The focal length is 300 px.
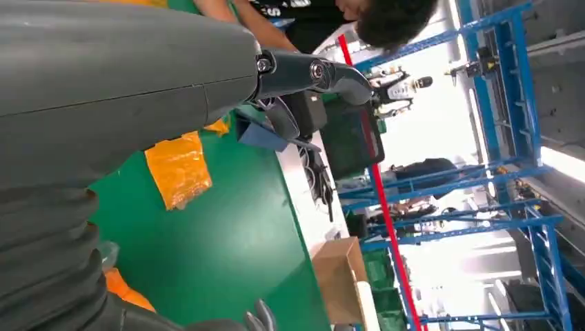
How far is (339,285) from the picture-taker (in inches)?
33.49

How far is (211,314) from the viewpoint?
45.8 centimetres

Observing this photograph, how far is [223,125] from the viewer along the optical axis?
23.57 inches
